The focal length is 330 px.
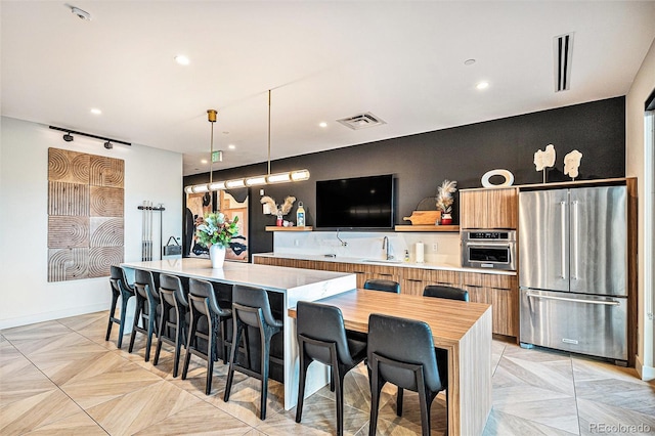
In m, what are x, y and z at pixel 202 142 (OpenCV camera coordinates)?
(-2.15, -1.29, 5.69)

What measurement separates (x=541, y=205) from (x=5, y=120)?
22.5 ft

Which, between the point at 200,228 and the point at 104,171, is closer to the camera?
the point at 200,228

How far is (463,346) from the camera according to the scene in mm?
1799

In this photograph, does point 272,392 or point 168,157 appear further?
point 168,157

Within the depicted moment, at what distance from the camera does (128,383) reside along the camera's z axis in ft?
9.75

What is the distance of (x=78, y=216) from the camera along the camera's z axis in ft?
16.8

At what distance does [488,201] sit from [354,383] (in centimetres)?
272

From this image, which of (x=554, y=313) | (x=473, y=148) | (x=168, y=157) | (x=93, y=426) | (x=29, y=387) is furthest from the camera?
(x=168, y=157)

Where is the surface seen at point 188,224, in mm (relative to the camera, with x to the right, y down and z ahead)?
(-3765, 181, 9000)

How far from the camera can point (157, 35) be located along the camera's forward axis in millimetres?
2508

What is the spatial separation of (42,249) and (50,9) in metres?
3.86

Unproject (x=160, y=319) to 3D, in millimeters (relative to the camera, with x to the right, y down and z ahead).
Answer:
(-1788, 1088, 3541)

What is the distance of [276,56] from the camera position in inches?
111

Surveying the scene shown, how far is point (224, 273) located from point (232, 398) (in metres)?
1.17

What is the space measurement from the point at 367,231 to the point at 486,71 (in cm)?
315

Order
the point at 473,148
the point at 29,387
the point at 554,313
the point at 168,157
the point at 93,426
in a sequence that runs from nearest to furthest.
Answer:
the point at 93,426
the point at 29,387
the point at 554,313
the point at 473,148
the point at 168,157

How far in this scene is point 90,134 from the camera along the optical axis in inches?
205

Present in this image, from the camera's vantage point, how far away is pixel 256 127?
4.80 metres

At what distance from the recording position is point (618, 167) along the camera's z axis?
3734 mm

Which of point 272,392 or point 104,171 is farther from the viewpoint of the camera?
point 104,171

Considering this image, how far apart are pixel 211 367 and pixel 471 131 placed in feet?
14.3

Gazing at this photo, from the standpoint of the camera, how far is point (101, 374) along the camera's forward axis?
10.3 ft
